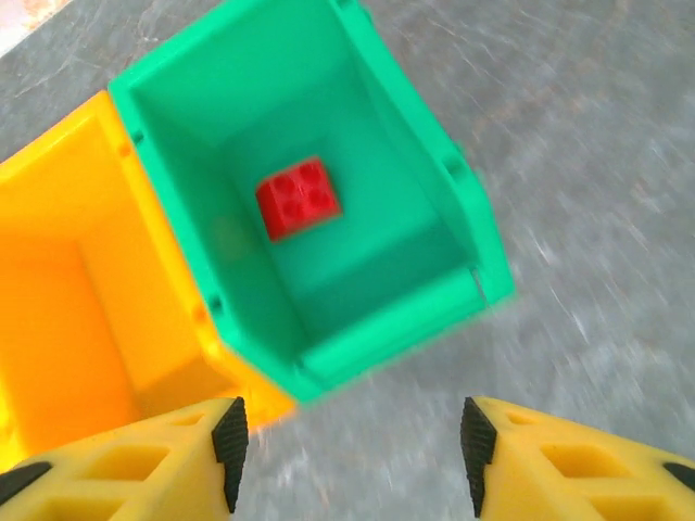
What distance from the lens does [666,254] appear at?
0.215 metres

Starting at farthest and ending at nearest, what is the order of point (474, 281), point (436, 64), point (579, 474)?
point (436, 64), point (474, 281), point (579, 474)

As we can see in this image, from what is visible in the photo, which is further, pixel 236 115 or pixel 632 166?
pixel 236 115

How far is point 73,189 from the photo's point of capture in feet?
0.802

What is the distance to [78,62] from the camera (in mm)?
311

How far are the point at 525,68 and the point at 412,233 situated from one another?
11.4 centimetres

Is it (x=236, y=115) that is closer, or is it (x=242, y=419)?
(x=242, y=419)

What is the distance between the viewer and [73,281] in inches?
10.68

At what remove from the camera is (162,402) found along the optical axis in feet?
0.870

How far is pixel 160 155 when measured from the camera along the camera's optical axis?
194 mm

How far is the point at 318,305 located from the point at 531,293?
118 millimetres

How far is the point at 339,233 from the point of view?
0.251 m

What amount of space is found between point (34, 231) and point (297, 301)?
16.6cm

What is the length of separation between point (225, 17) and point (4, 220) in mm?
169

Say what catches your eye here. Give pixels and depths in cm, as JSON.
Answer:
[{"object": "green bin", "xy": [380, 315], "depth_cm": 19.9}]

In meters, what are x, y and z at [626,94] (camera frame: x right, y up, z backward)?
(0.148, 0.087, -0.226)

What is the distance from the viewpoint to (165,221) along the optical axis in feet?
0.626

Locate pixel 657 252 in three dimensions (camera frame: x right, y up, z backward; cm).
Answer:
(15.7, 0.2, -21.6)
